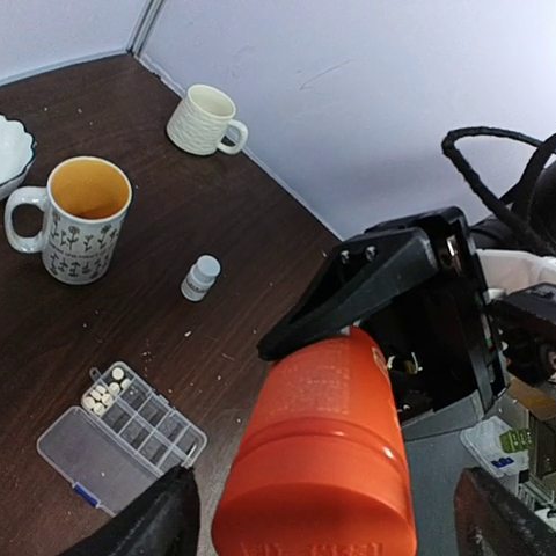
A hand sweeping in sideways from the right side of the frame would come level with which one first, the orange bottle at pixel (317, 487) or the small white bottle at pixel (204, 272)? the orange bottle
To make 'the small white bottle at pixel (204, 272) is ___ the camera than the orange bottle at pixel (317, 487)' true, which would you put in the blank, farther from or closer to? farther from
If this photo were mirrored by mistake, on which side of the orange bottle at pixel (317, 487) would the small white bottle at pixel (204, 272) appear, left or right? right
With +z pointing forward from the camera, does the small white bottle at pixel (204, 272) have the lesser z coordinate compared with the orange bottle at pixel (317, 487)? no
